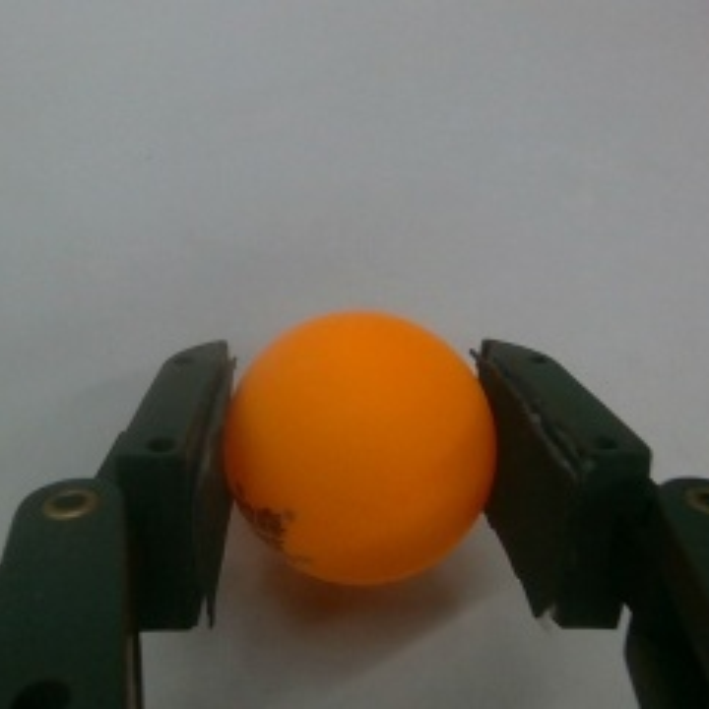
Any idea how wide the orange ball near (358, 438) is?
34 millimeters.
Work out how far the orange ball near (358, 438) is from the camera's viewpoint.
73 millimeters.
